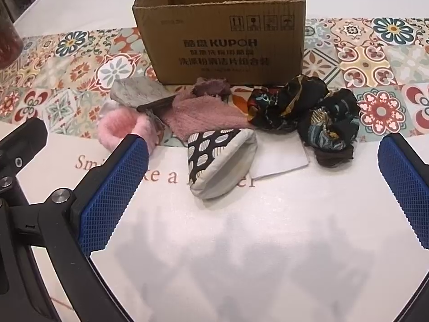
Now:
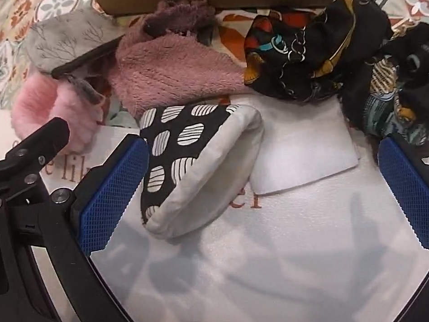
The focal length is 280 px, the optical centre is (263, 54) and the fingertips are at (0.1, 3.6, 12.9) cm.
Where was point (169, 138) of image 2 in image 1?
[209, 142]
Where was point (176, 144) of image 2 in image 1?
[214, 143]
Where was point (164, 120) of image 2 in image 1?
[205, 136]
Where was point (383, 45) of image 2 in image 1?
[320, 101]
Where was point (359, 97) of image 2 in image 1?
[305, 126]
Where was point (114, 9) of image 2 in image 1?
[166, 80]
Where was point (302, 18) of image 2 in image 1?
[278, 89]
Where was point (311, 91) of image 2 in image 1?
[281, 123]
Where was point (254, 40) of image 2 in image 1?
[252, 101]
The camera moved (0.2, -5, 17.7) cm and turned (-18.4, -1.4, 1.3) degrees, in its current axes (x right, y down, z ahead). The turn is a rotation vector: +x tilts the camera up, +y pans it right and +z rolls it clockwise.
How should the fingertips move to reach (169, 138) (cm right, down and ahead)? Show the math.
In image 1: (209, 142)
Lens distortion: large, but it mostly cancels out here
Corrected for the turn = (209, 142) rotated by (18.4, 1.4, -1.3) degrees = (219, 50)
Shift in y = 50 - 138 = -88 px
Pixels from centre = 50 - 54 = -4 px
Depth = (focal length * move down - pixels from centre * move ahead) / shift = (280 * (-5) - (-4) * 17.7) / (-88) = (-1400 - (-70.8)) / (-88) = -1329.2 / (-88) = 15.1 cm
Right of the camera: about -5.4 cm
Down from the camera: about 4.9 cm
Offset = (right, down, depth) - fingertips = (-5.4, 4.9, 15.1) - (0.1, 3.6, 12.9) = (-5.5, 1.3, 2.2) cm
Between the fingers? no
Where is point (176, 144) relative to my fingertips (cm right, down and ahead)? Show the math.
In image 1: (214, 143)
Lens distortion: large, but it mostly cancels out here
Corrected for the turn = (214, 143) rotated by (18.4, 1.4, -1.3) degrees = (224, 51)
Shift in y = 51 - 144 = -93 px
Pixels from centre = 51 - 54 = -3 px
Depth = (focal length * move down - pixels from centre * move ahead) / shift = (280 * (-5) - (-3) * 17.7) / (-93) = (-1400 - (-53.1)) / (-93) = -1346.9 / (-93) = 14.5 cm
Right of the camera: about -4.8 cm
Down from the camera: about 5.0 cm
Offset = (right, down, depth) - fingertips = (-4.8, 5.0, 14.5) - (0.1, 3.6, 12.9) = (-4.9, 1.4, 1.6) cm
Between the fingers? maybe
